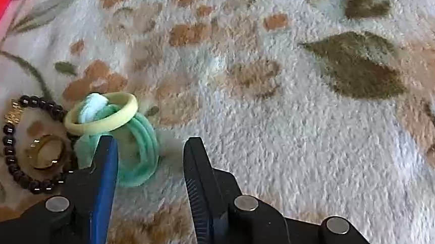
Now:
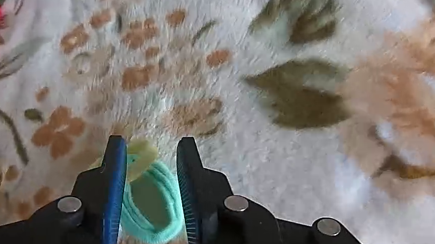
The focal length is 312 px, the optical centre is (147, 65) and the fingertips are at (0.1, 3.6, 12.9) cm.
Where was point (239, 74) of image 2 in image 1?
[297, 39]
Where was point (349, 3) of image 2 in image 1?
out of view
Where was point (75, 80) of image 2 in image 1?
[116, 34]
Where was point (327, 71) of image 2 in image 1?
[383, 46]
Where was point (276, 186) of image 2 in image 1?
[335, 154]
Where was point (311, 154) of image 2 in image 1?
[369, 124]
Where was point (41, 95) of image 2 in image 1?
[76, 48]
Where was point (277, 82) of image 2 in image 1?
[335, 51]
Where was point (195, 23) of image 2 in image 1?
out of view
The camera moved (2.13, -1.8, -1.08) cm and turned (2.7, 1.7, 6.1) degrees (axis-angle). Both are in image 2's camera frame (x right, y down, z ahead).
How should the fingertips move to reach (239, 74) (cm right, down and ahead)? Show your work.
Match in image 1: (297, 39)
Lens distortion: too large to triangulate
Estimated depth ~ 15.4 cm
Right of the camera ~ 4.7 cm
Down from the camera ~ 0.5 cm
Offset = (right, down, depth) - fingertips = (4.7, 0.5, 15.4) - (0.1, 3.6, 12.9) = (4.6, -3.1, 2.5) cm
Would closing now pinch that exact spot? no
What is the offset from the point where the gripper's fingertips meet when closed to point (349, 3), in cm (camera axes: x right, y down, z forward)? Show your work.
Match in image 1: out of view, so can't triangulate
Estimated depth ~ 14.5 cm
Right of the camera ~ 11.3 cm
Down from the camera ~ -3.4 cm
Offset = (right, down, depth) - fingertips = (11.3, -3.4, 14.5) - (0.1, 3.6, 12.9) = (11.2, -7.0, 1.6) cm
Would closing now pinch that exact spot? no
